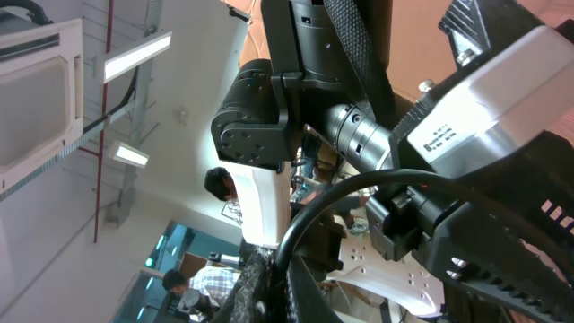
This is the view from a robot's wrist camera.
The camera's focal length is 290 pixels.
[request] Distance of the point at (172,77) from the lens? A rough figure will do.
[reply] Approximately 13 feet.
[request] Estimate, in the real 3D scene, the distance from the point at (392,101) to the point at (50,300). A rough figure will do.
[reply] Approximately 18 feet.
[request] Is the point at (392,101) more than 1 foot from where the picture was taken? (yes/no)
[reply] No.
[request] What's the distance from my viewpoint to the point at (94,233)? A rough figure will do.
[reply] Approximately 16 feet.
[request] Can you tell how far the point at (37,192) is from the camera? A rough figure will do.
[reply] Approximately 11 feet.
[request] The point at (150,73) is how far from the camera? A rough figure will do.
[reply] Approximately 13 feet.
